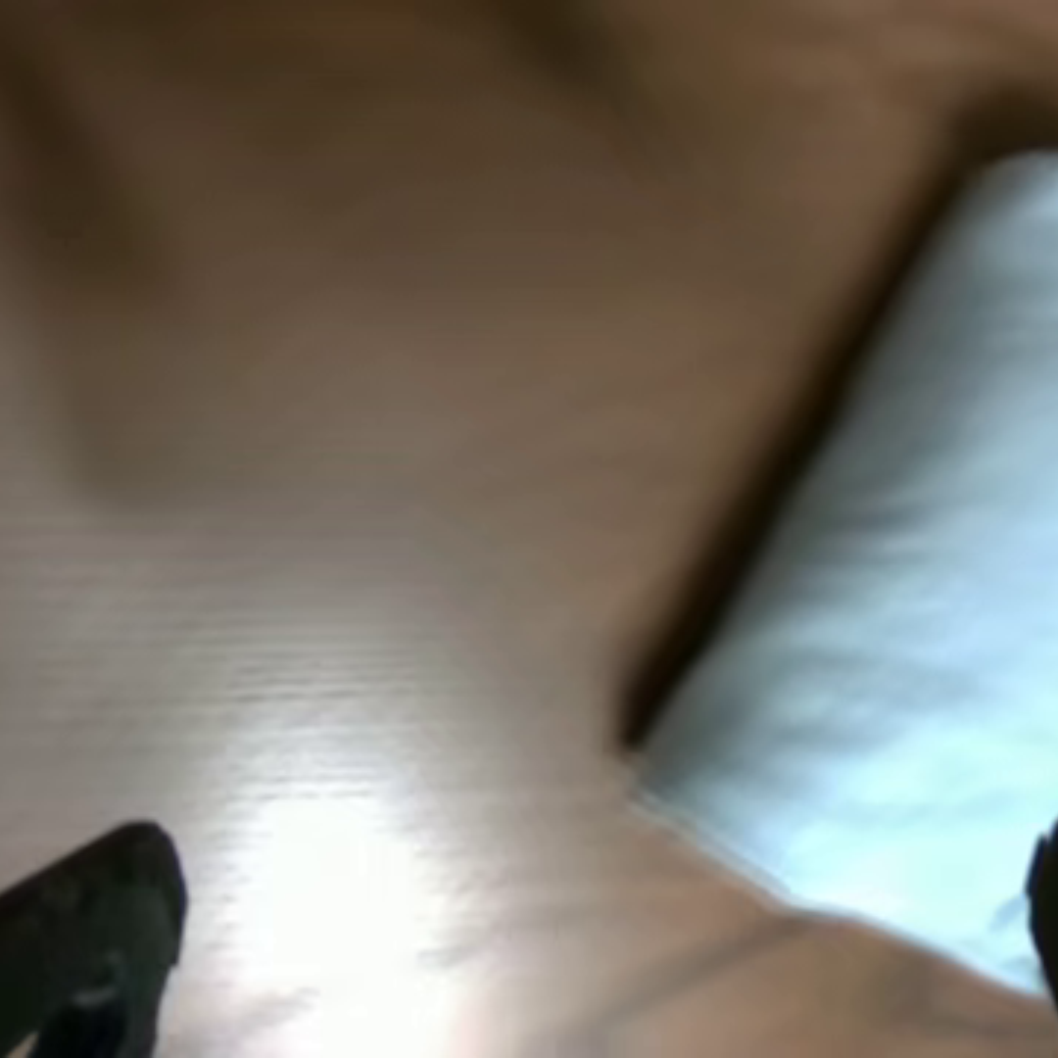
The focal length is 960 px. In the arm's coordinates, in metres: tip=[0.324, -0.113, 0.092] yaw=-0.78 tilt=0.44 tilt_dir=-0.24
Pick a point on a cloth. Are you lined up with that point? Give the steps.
Cloth: at (1009, 583)
Where the gripper would land: (409, 583)
Offset right in the image ≈ 0.127 m
Offset up in the image ≈ -0.005 m
Image right, in the arm's axes = (cos(yaw), sin(yaw)) = (cos(-0.78), sin(-0.78)) = (0.711, -0.703)
Image up, in the arm's axes = (-sin(yaw), cos(yaw)) = (0.703, 0.711)
Move = offset right × image right + offset up × image up = 0.127 × (0.711, -0.703) + (-0.005) × (0.703, 0.711) = (0.087, -0.093) m
Target = tip + move = (0.324, -0.113) + (0.087, -0.093) = (0.411, -0.206) m
Length of the move = √(0.087² + (-0.093)²) = 0.127 m
Lined up (within 0.02 m)? 0.127 ≥ 0.02, so no
